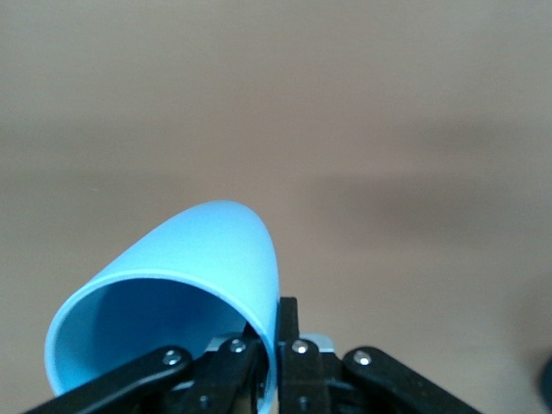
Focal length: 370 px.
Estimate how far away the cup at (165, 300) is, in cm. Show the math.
Physical size: about 7.0 cm
Opposite edges: (75, 292), (276, 310)
Size in the image = sqrt((276 - 75)^2 + (310 - 292)^2) = 202 px
Distance = focal length * physical size / size in the image = 370 * 7.0 / 202 = 12.8 cm
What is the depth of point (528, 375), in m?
0.502
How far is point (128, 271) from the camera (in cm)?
11.3
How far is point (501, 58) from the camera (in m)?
0.363
